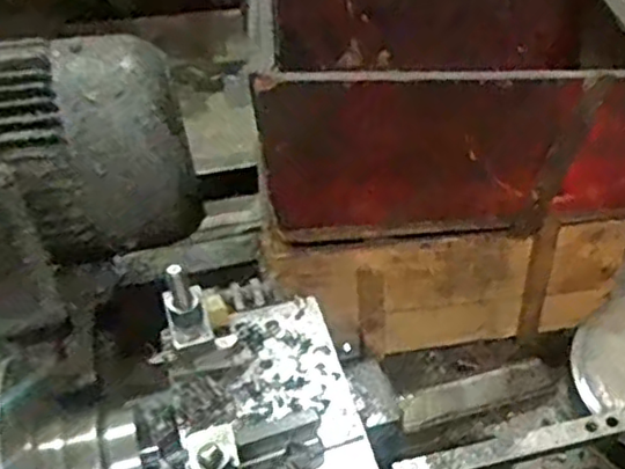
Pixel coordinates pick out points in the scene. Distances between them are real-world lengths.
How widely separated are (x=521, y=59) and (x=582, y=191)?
0.694ft

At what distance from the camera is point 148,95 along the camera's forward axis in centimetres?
69.3

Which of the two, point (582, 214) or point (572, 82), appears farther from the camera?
point (582, 214)

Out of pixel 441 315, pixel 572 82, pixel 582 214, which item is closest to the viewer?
pixel 572 82

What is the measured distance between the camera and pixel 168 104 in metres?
0.70

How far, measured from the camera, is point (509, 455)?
51.4cm

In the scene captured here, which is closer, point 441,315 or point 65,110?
point 65,110

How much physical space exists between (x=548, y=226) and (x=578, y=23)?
0.815 ft

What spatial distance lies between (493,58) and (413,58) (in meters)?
0.09

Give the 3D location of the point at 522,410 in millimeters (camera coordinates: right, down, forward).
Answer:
(176, 148, 593)

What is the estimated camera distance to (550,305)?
0.76m

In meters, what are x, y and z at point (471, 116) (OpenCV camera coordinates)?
(0.134, -0.099, 0.617)

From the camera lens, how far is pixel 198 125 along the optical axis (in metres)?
1.21

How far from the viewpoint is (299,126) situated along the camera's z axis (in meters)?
0.64

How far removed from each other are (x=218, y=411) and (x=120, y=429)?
0.08 m

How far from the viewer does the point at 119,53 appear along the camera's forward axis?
723 millimetres

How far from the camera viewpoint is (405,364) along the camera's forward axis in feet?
2.53

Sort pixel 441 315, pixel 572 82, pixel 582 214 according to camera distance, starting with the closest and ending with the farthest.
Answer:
1. pixel 572 82
2. pixel 582 214
3. pixel 441 315

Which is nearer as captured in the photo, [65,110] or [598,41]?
[65,110]

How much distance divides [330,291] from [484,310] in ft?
0.55

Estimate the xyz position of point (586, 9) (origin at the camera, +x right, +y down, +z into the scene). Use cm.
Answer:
(29.2, -24.2, 77.2)

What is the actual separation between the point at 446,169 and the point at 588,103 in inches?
5.27

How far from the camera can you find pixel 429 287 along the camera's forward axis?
0.73 metres
